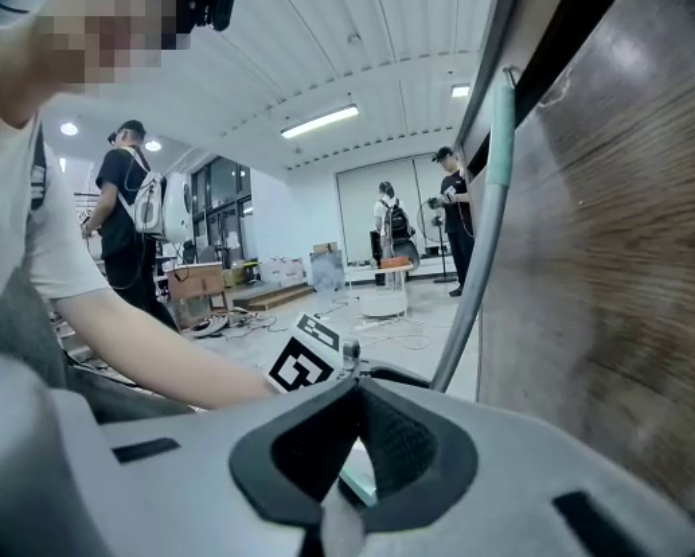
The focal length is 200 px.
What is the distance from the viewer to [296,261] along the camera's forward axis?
4537 millimetres

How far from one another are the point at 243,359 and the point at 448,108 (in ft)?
14.285

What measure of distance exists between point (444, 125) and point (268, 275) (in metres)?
4.872

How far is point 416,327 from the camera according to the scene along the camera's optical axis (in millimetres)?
1449

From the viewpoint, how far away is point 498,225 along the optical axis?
0.146 metres

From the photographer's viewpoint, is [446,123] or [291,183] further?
[291,183]

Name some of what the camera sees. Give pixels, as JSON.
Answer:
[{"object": "handle", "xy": [472, 284]}]

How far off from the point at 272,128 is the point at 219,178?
15.197 ft

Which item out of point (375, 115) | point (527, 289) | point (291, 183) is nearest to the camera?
point (527, 289)

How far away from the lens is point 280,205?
4.913m

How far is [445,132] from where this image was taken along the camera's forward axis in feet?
10.864

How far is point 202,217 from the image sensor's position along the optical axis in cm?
646.3

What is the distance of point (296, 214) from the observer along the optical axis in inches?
188.61

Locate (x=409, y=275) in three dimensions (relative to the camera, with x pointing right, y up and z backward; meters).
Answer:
(1.232, 0.068, -3.962)

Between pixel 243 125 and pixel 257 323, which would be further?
pixel 243 125

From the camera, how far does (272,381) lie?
0.185 m

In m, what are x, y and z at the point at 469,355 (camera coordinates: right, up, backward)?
(0.634, -0.405, -0.926)

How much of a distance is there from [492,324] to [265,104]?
3531mm
